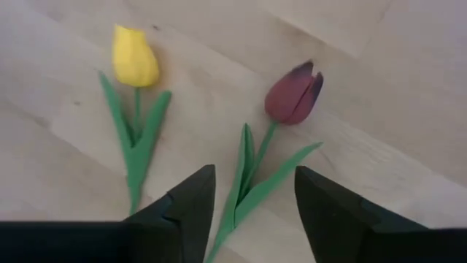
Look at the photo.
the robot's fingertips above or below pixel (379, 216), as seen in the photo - above
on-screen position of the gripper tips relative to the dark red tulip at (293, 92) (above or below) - below
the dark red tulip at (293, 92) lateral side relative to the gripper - right
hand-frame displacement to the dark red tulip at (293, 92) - 2.9 cm right, then 2.5 cm up, then 6.4 cm forward
